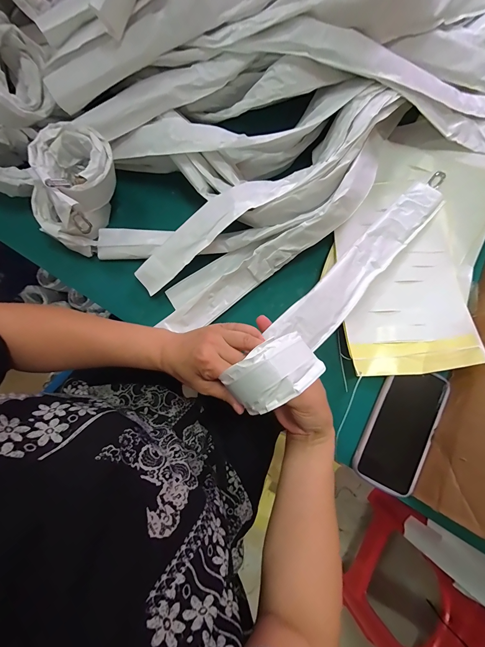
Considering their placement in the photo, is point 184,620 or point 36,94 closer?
point 184,620

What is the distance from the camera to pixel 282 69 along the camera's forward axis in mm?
394

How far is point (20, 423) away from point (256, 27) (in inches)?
20.32

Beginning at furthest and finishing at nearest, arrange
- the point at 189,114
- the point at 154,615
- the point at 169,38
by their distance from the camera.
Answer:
the point at 189,114 → the point at 169,38 → the point at 154,615

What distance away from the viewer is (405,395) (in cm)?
60.5

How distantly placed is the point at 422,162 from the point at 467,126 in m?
0.070

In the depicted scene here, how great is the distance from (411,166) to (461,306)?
0.235 metres

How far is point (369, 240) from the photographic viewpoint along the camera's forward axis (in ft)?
1.358

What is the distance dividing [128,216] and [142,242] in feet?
0.257

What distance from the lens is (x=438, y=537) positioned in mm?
710

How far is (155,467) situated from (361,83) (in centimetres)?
54.0

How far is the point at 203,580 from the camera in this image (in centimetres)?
21.8

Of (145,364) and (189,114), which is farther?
(189,114)

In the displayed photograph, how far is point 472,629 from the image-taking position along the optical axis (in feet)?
2.015

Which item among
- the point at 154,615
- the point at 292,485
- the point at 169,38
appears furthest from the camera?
the point at 169,38

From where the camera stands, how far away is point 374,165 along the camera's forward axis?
426 mm

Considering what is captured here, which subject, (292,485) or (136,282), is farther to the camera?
(136,282)

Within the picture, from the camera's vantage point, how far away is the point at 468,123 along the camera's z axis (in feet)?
1.462

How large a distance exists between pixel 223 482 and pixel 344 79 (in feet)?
1.994

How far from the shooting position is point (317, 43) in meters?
0.381

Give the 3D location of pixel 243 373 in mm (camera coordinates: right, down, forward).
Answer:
(1, 49, 286)

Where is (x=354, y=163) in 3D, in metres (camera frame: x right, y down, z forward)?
(0.150, -0.213, 0.390)

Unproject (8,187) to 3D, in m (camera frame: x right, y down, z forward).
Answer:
(-0.328, -0.190, 0.411)
